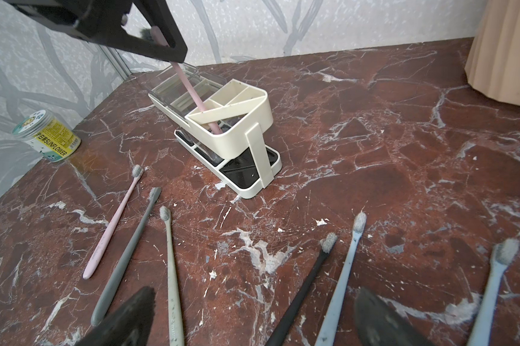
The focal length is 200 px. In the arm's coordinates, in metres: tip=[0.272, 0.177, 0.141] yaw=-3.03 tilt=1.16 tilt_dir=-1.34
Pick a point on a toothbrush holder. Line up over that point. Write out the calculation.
Toothbrush holder: pixel (240, 139)
Going straight down, the gripper lands at: (289, 325)
Error right in the picture ≈ -0.025 m
Error up in the picture ≈ 0.151 m
Picture right, in the arm's axes = (cos(yaw), sin(yaw)) = (cos(-3.03), sin(-3.03)) = (-0.994, -0.111)
Picture up, in the arm's axes = (-sin(yaw), cos(yaw)) = (0.111, -0.994)
Move = error right × picture right + error up × picture up = -0.025 × (-0.994, -0.111) + 0.151 × (0.111, -0.994) = (0.042, -0.147) m
Target = tip + move = (0.272, 0.177) + (0.042, -0.147) = (0.314, 0.030) m
Length of the move = √(0.042² + (-0.147)²) = 0.153 m
Lined up already (within 0.02 m)? 0.153 ≥ 0.02, so no
